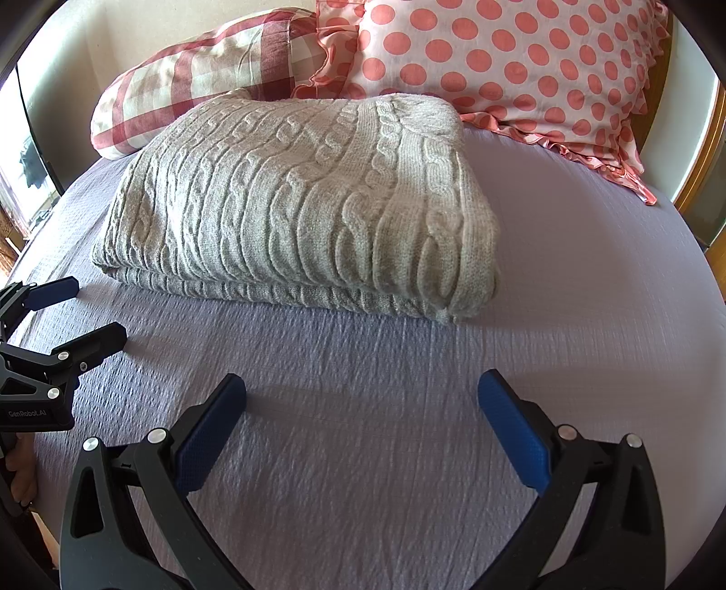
How far is pixel (452, 394) from where the picture was taken? Answer: About 0.108 metres
Compare the depth of pixel (230, 79) and pixel (308, 440). Which is farther? Answer: Pixel (230, 79)
Tell me the distance from the viewpoint to pixel (239, 468). Answer: About 0.089 metres
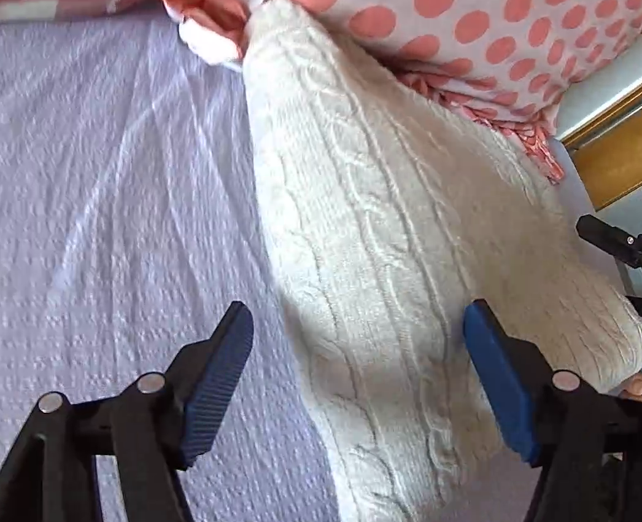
How far is pixel (188, 175) from where the picture was taken? Answer: About 0.146 metres
Compare the depth of pixel (167, 118) and pixel (206, 344). Which is farther? Answer: Pixel (167, 118)
Tell me the distance from the viewpoint to pixel (252, 375). Answer: About 0.132 metres
